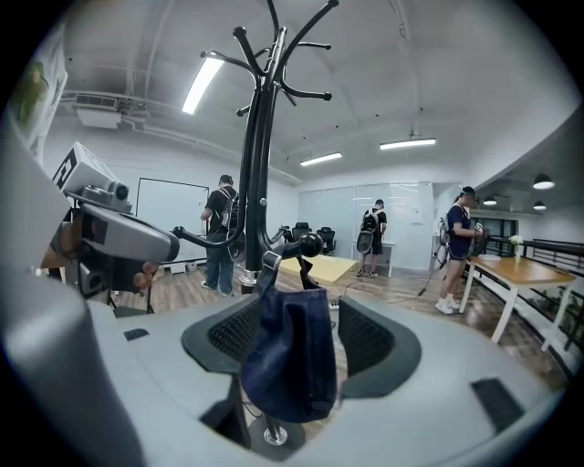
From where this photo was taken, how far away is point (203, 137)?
8.6 feet
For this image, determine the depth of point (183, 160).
8.1 feet
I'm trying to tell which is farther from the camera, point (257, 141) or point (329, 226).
point (329, 226)
